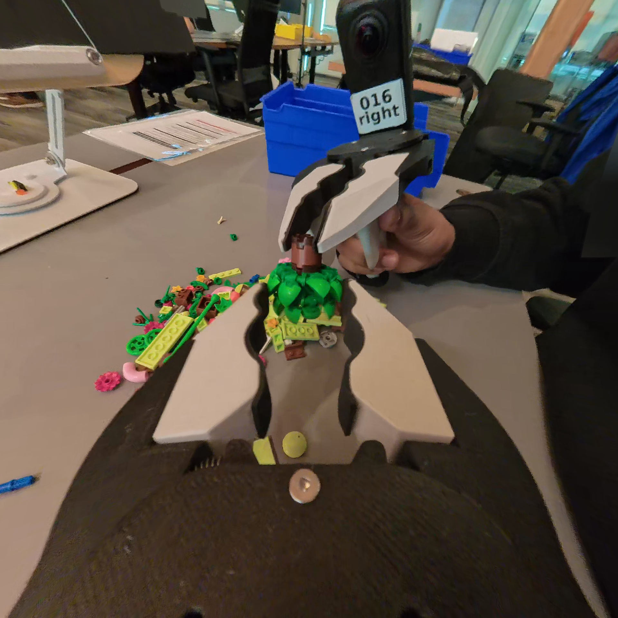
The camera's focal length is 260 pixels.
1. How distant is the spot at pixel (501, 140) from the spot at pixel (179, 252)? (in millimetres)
The distance is about 2074 mm.
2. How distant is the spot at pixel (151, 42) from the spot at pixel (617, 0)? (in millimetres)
The distance is about 6491 mm.
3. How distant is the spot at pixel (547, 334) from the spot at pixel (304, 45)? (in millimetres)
The distance is about 4065 mm.
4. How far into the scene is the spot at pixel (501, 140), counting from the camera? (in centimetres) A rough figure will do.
Estimated at 157 cm.
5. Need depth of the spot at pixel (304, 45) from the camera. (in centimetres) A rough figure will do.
Somewhere near 296 cm.
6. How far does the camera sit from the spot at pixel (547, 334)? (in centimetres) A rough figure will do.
The camera is 26 cm from the spot at pixel (547, 334).
